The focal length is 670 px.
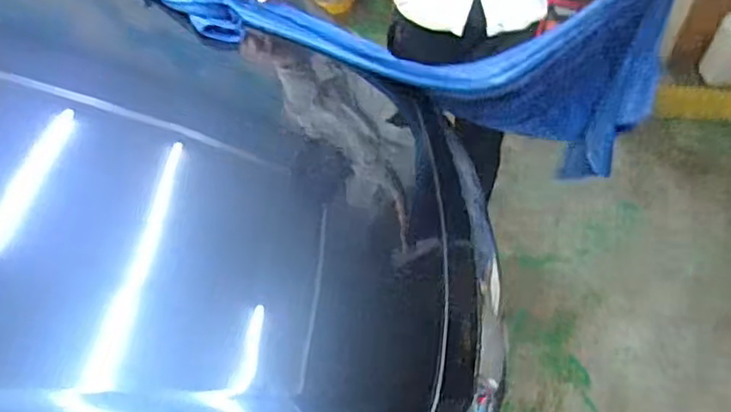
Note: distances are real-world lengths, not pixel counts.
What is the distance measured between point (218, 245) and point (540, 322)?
1063mm

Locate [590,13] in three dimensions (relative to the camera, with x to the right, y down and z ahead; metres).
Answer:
(0.479, -0.410, 1.384)

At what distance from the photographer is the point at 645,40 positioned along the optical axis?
1.375 m

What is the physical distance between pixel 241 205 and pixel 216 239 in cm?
19.8

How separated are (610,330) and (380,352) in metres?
0.864

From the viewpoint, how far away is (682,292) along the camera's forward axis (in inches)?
80.62

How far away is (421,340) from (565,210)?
116.5 centimetres

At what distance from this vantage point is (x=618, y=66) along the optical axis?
1426mm

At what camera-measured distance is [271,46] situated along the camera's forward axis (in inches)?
62.38

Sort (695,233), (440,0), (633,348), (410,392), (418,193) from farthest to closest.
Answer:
(695,233)
(633,348)
(440,0)
(418,193)
(410,392)

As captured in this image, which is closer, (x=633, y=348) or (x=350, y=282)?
(x=350, y=282)

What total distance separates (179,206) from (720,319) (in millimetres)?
1718

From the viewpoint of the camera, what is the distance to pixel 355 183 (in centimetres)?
155.0

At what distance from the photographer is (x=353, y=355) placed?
1283 mm

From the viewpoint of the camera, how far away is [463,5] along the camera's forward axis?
1.473m

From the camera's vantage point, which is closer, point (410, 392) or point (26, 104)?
point (410, 392)

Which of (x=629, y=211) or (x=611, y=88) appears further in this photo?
(x=629, y=211)

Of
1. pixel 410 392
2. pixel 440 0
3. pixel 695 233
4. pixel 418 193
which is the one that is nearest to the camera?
pixel 410 392

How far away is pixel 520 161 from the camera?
2.286 meters

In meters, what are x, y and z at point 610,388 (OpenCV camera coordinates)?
(0.647, 0.480, 1.757)

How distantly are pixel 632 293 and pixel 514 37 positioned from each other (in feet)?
3.199

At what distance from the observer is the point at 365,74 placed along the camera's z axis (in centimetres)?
143.1

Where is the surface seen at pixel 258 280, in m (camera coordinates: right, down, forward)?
(-0.320, 0.224, 2.042)
